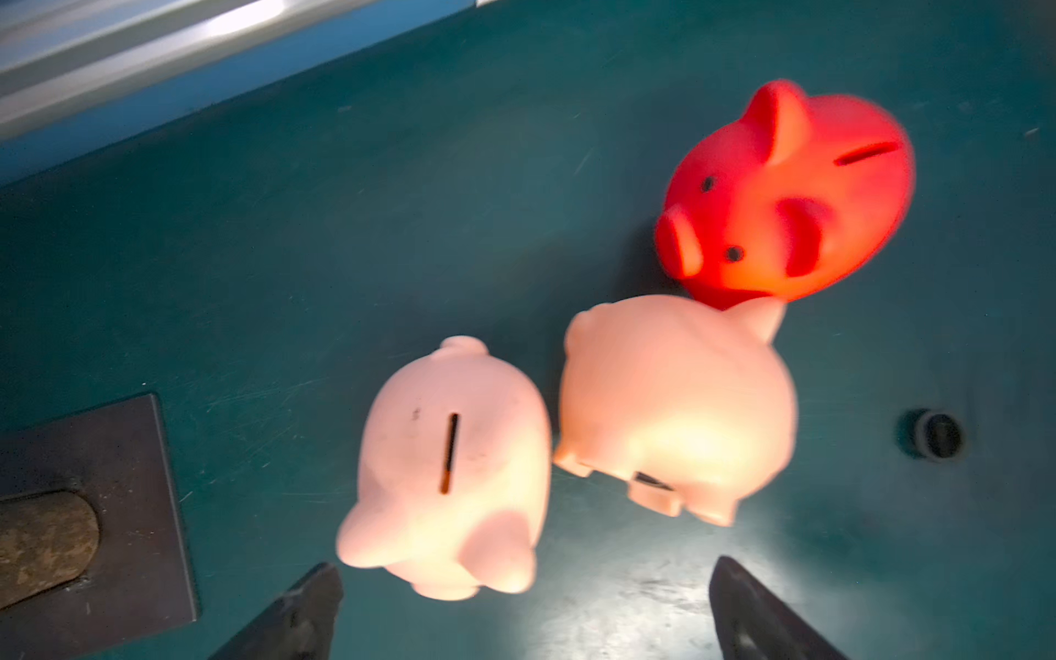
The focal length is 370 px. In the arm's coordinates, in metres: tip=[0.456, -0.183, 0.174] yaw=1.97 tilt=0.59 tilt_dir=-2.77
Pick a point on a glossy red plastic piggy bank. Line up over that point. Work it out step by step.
Glossy red plastic piggy bank: at (790, 193)
Where the gripper would land: (520, 483)
Error right in the picture ≈ 0.125 m
Error up in the picture ≈ 0.121 m
Picture right, in the arm's axes = (cos(yaw), sin(yaw)) = (cos(1.97), sin(1.97)) = (-0.389, 0.921)
Picture up, in the arm's axes = (-sin(yaw), cos(yaw)) = (-0.921, -0.389)
Move = error right * picture right + error up * picture up = 0.125 * (-0.389, 0.921) + 0.121 * (-0.921, -0.389) = (-0.160, 0.068) m
Target = tip + move = (0.456, -0.183) + (-0.160, 0.068) = (0.296, -0.115) m
Distance to move = sqrt((-0.160)^2 + 0.068^2) = 0.174 m
Lined up before moving (within 0.02 m)? 0.174 >= 0.02, so no
